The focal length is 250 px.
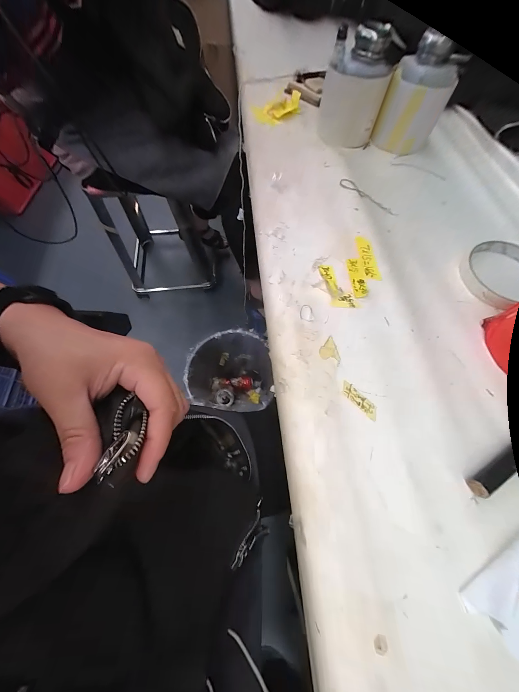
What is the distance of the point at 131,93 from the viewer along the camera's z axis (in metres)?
0.517

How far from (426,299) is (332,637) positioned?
272 millimetres

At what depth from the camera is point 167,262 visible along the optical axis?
142.3 cm

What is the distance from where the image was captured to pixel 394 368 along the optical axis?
21.4 centimetres

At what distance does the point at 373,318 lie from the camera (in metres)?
0.234

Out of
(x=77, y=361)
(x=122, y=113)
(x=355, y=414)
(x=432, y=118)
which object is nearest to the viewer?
(x=77, y=361)

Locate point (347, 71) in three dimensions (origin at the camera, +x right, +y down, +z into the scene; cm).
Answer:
(11.1, -34.7, 31.8)

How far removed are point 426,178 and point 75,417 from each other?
46.1 centimetres

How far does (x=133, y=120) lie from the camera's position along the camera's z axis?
1.805 feet

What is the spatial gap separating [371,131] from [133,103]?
19.70 inches

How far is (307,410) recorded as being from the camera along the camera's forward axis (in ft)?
0.653

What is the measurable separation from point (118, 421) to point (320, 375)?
15.0cm

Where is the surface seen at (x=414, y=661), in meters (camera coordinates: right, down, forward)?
(0.086, 0.174, 0.139)

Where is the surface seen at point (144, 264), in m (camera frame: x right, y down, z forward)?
(-0.653, -0.460, 1.423)

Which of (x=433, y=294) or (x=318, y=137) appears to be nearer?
(x=433, y=294)

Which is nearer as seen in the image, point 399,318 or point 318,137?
point 399,318

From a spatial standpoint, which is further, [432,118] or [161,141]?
[161,141]

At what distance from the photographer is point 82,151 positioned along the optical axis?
1.896 feet

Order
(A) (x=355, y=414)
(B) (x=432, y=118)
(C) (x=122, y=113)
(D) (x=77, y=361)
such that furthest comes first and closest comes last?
1. (C) (x=122, y=113)
2. (B) (x=432, y=118)
3. (A) (x=355, y=414)
4. (D) (x=77, y=361)

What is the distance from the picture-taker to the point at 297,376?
0.689ft

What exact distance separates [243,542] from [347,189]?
42.0cm

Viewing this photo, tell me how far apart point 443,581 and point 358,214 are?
0.324 meters

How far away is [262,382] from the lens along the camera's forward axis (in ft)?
3.084
